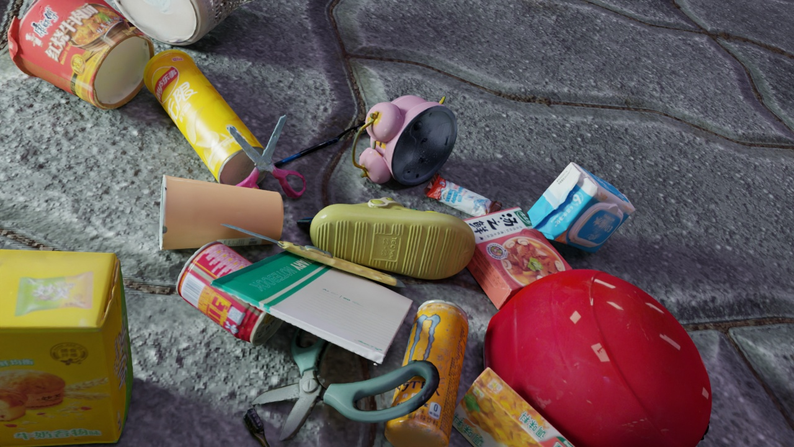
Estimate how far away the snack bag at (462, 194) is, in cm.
77.3
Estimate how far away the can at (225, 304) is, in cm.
55.2
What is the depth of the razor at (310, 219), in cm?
69.9
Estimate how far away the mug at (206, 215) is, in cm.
61.5
